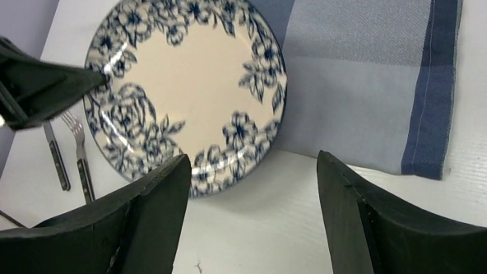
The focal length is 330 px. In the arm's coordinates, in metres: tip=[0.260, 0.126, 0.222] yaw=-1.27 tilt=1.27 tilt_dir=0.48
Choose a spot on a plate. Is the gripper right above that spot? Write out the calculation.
Plate: pixel (189, 57)
Where the gripper would land: (363, 195)
Offset right in the picture ≈ -0.135 m
Offset up in the picture ≈ 0.138 m
Picture right, in the arm's axes = (cos(yaw), sin(yaw)) = (cos(-1.27), sin(-1.27)) = (0.296, -0.955)
Picture up, in the arm's axes = (-sin(yaw), cos(yaw)) = (0.955, 0.296)
Move = offset right · picture right + offset up · picture up = -0.135 · (0.296, -0.955) + 0.138 · (0.955, 0.296) = (0.092, 0.170) m
Target = tip + move = (0.260, 0.126) + (0.092, 0.170) = (0.352, 0.296) m
Length of the move = √(0.092² + 0.170²) = 0.193 m
Lined up (within 0.02 m)? 0.193 ≥ 0.02, so no
